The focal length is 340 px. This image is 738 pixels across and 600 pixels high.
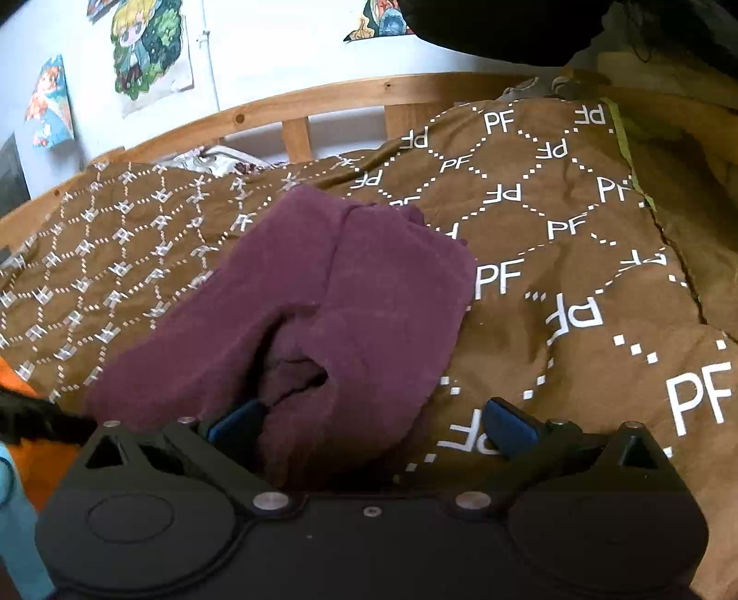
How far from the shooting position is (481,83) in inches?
18.09

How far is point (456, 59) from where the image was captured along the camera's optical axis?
1.591 feet

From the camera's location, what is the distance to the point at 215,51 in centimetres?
50.9

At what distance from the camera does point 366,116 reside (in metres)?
0.545

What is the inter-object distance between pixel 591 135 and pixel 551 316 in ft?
0.758

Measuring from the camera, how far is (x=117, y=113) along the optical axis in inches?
23.15

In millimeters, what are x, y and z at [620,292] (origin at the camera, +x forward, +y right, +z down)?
(142, 124, -13)

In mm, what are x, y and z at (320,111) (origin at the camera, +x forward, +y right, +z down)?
(529, -96, -368)

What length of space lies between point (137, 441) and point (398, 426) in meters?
0.108

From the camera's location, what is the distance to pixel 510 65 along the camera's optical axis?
462 millimetres

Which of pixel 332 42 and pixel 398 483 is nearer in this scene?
pixel 398 483

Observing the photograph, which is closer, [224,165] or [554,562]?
[554,562]

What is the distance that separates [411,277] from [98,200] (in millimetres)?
610

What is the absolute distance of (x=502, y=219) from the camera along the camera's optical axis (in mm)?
254

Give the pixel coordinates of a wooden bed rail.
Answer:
(322,99)

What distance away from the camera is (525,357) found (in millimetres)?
158

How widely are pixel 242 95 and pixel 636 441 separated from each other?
0.790m

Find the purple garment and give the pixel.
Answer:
[341,295]

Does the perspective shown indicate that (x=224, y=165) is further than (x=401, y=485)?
Yes
